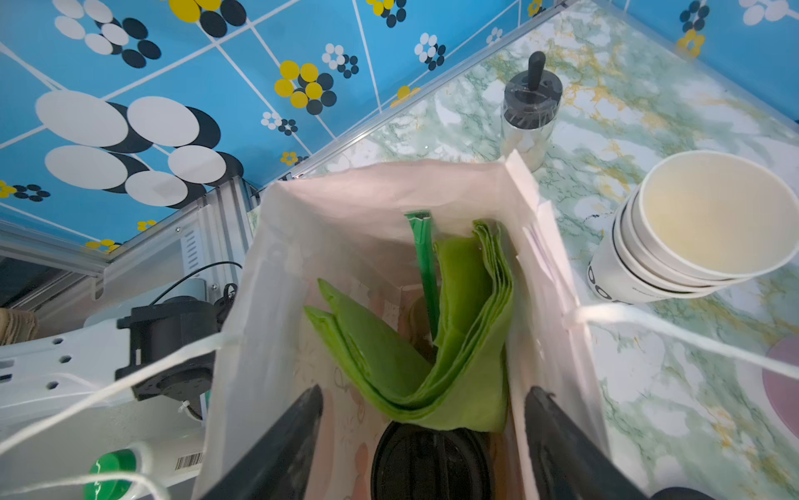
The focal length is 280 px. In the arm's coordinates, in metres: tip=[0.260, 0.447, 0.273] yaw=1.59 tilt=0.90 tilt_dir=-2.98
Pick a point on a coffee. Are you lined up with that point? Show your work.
Coffee: pixel (432, 463)
Spot straight below the gripper: (431, 395)
Offset right in the image ≈ -0.015 m
Offset up in the image ≈ -0.045 m
Image right, in the arm's axes = (cos(yaw), sin(yaw)) = (cos(1.59), sin(1.59)) = (-0.019, 1.000)
Image up, in the arm's axes = (-sin(yaw), cos(yaw)) = (-1.000, -0.019)
Move = offset right × image right + offset up × image up = -0.015 × (-0.019, 1.000) + (-0.045) × (-1.000, -0.019) = (0.045, -0.014) m
New position = tip + move = (0.260, 0.447) + (0.045, -0.014) = (0.305, 0.433) m
Length of the move = √(0.045² + (-0.014)²) = 0.047 m
Lined up (within 0.02 m)? 0.047 ≥ 0.02, so no
